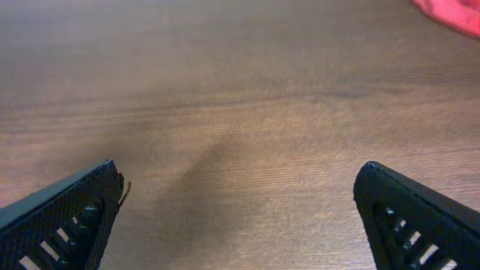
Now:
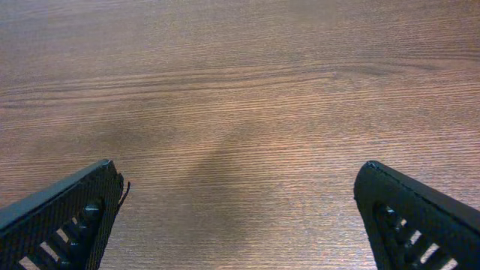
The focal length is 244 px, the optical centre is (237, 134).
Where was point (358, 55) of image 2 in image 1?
[335, 82]
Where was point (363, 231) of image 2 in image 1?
[340, 239]
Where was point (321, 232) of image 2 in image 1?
[304, 241]
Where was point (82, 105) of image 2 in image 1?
[83, 129]
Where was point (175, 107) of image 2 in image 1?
[171, 130]
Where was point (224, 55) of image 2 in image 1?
[215, 82]
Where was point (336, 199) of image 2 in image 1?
[317, 211]
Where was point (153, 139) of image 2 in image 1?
[150, 161]
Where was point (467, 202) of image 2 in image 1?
hidden
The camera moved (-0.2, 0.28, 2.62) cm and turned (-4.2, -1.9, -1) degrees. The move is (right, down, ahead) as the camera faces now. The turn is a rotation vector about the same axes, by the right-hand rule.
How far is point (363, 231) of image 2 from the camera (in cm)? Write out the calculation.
In image 1: (340, 239)
Lens distortion: small
Without the rotation = (340, 239) rotated by (4.2, 1.9, 1) degrees = (345, 222)
Disparity in x = 345 - 363 = -18 px
Pixels from centre = 345 - 237 = 108 px
Depth = (focal length * move right - pixels from centre * move ahead) / disparity = (244 * (-0.2) - 108 * 2.62) / (-18) = (-48.8 - 282.96) / (-18) = -331.76 / (-18) = 18.4 cm
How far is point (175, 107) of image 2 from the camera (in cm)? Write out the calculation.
In image 1: (171, 130)
Lens distortion: small
Without the rotation = (171, 130) rotated by (4.2, 1.9, 1) degrees = (180, 111)
Disparity in x = 180 - 175 = 5 px, too small to triangulate
Depth by eye ≈ 27.3 cm
